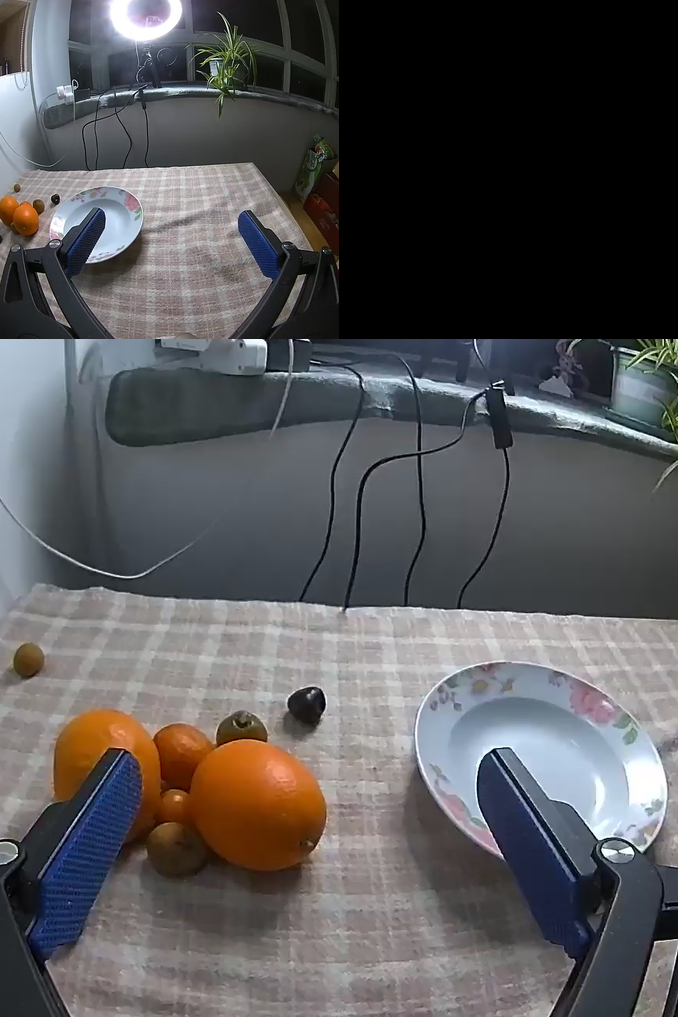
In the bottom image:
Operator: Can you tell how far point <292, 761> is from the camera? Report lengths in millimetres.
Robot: Approximately 239 mm
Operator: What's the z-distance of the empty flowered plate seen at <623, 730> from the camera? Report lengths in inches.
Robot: Approximately 12.1 in
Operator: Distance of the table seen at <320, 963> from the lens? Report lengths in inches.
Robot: Approximately 8.0 in
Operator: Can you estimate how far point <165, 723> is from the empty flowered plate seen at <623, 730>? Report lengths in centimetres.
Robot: Approximately 32.6 cm
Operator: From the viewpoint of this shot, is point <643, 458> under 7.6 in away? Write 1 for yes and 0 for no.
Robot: 0
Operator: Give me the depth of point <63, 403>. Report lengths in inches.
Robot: Approximately 16.2 in
